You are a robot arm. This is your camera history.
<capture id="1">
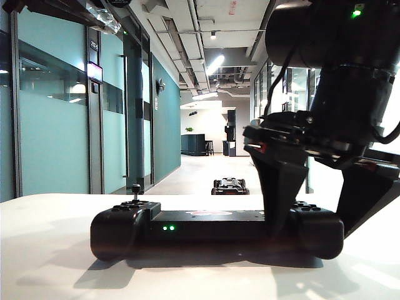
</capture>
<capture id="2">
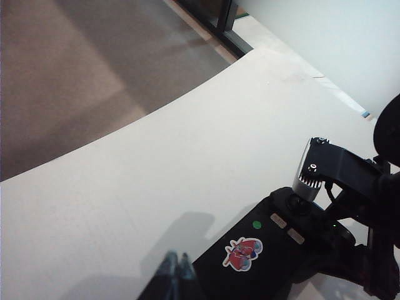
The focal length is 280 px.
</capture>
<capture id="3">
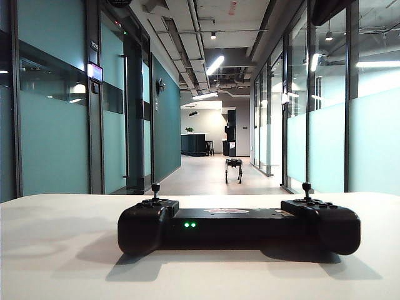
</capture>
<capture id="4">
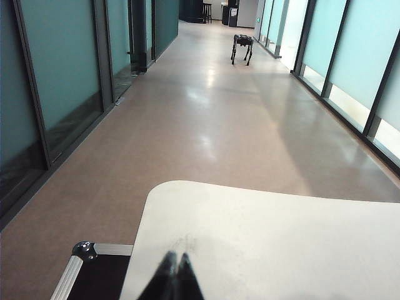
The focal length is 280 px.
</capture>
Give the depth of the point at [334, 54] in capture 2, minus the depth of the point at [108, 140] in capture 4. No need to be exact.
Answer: -90 centimetres
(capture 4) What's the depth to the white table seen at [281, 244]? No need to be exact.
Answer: Around 32 centimetres
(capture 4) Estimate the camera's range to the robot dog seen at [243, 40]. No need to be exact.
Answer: Around 430 centimetres
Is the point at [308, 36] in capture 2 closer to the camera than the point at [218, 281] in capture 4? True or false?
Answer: False
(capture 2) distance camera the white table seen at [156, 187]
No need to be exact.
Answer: Around 37 centimetres
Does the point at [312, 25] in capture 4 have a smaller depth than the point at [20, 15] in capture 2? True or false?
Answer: False
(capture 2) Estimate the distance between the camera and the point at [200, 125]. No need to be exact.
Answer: Around 44 centimetres
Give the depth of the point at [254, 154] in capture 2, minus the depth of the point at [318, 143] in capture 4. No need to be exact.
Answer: -177 centimetres
